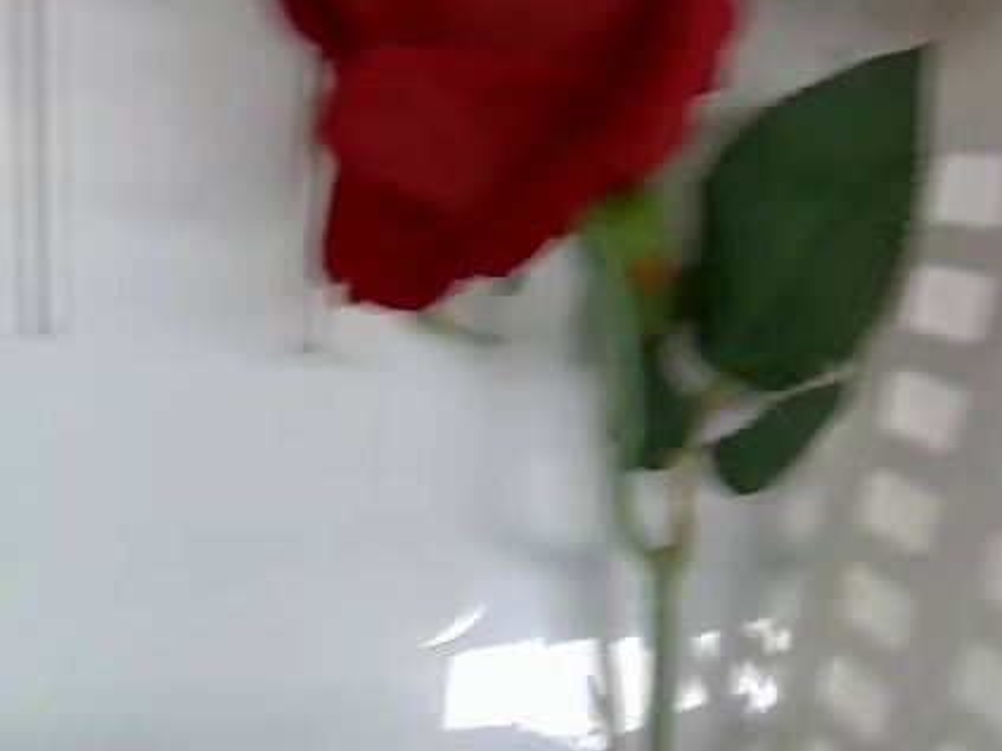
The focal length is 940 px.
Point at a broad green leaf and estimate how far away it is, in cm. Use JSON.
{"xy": [806, 228], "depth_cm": 19.3}
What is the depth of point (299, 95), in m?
0.18
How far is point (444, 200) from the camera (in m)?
0.14
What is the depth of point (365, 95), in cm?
12.5
